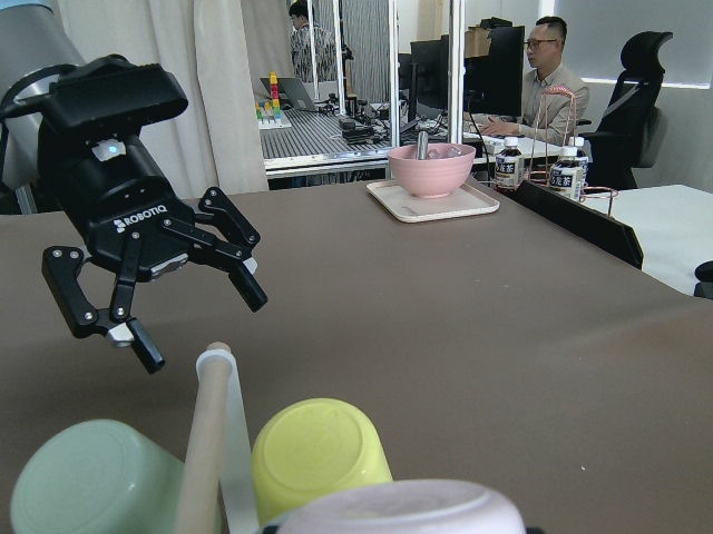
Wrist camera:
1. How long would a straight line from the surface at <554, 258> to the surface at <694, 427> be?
391 millimeters
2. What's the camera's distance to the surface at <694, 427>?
444 millimeters
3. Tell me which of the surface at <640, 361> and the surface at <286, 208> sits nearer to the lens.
the surface at <640, 361>
